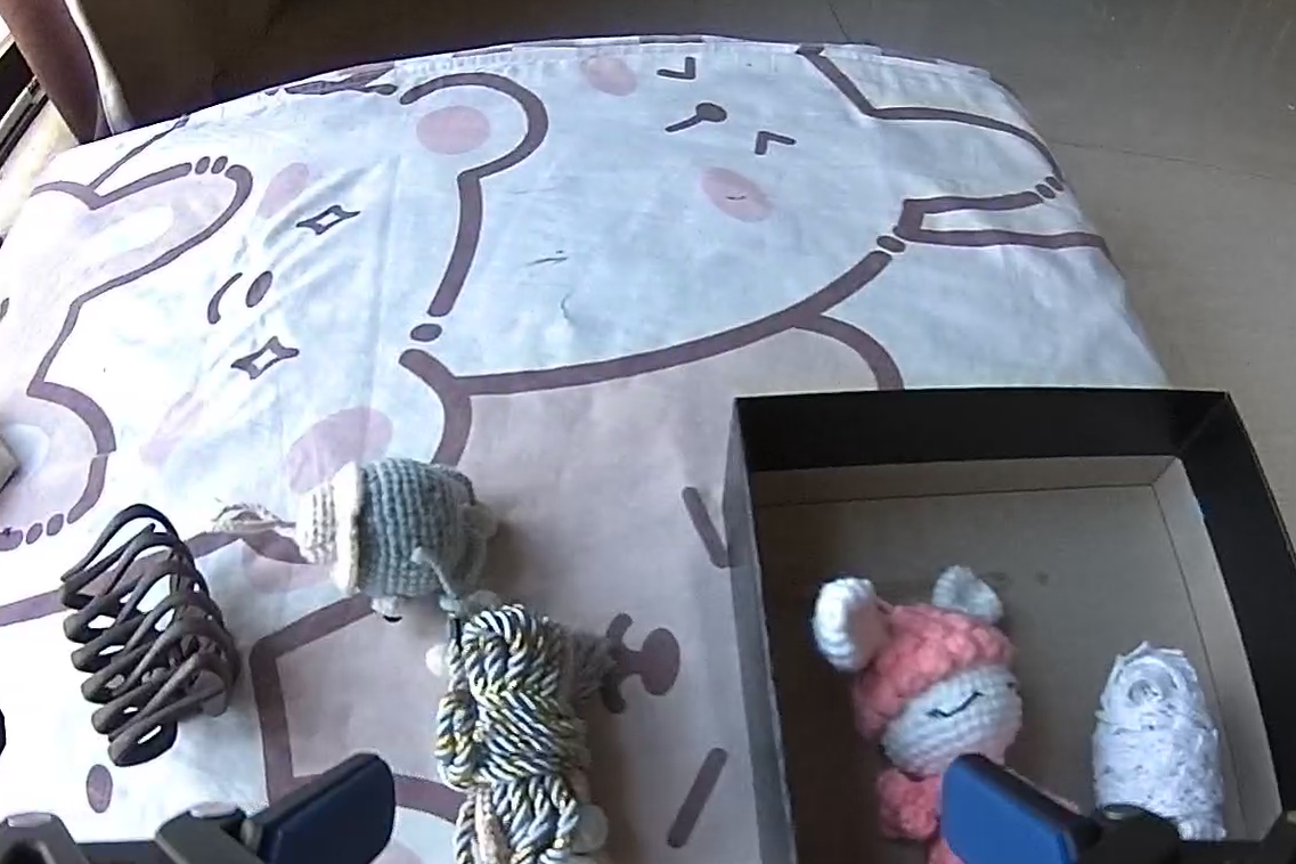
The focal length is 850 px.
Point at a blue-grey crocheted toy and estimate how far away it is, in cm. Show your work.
Pixel: (402, 519)
Edge pixels: (356, 464), (356, 592)
Size in pixels = 592 - 464 = 128 px
Actual size ≈ 4.4 cm
Depth = focal length · actual size / size in pixels = 850 · 4.4 / 128 = 29.2 cm
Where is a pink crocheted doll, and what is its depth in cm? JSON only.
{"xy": [932, 707], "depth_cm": 24.3}
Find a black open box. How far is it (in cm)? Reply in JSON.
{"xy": [1262, 492], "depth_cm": 25.9}
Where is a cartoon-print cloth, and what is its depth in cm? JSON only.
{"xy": [658, 217], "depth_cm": 40.6}
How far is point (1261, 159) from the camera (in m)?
0.76
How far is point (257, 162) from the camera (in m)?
0.44
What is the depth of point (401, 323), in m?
0.37
